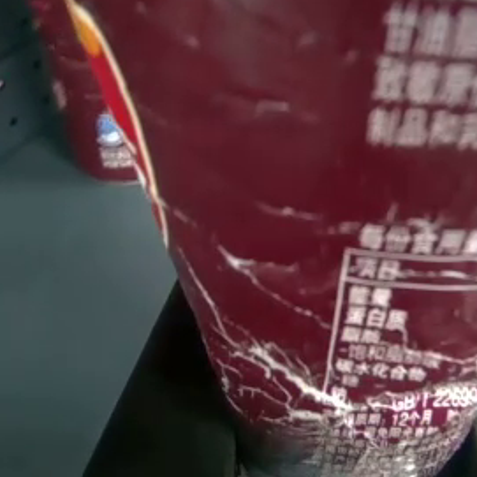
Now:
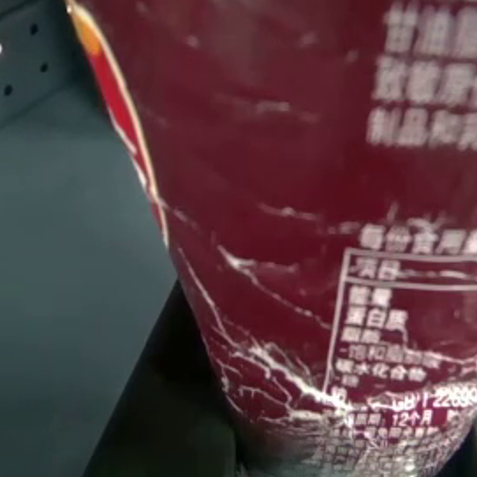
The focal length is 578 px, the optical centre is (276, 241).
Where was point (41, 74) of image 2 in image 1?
[10, 128]
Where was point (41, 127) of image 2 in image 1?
[13, 178]
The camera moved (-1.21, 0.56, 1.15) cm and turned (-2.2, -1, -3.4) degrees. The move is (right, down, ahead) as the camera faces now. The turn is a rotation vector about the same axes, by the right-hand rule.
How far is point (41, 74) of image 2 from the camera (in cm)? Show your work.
In image 1: (10, 128)
Lens distortion: small
With the camera's turn undone = (10, 128) rotated by (2.2, 1, 3.4) degrees = (28, 90)
Shift in y = 90 - 74 = 16 px
Pixels from centre = 90 - 241 = -151 px
Depth = (focal length * move down - pixels from centre * move ahead) / shift = (578 * 0.56 - (-151) * 1.15) / 16 = (323.68 - (-173.65)) / 16 = 497.33 / 16 = 31.1 cm
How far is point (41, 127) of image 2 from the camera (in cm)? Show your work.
In image 1: (13, 178)
Lens distortion: small
With the camera's turn undone = (13, 178) rotated by (2.2, 1, 3.4) degrees = (29, 141)
Shift in y = 141 - 127 = 14 px
Pixels from centre = 141 - 241 = -100 px
Depth = (focal length * move down - pixels from centre * move ahead) / shift = (578 * 0.56 - (-100) * 1.15) / 14 = (323.68 - (-115)) / 14 = 438.68 / 14 = 31.3 cm
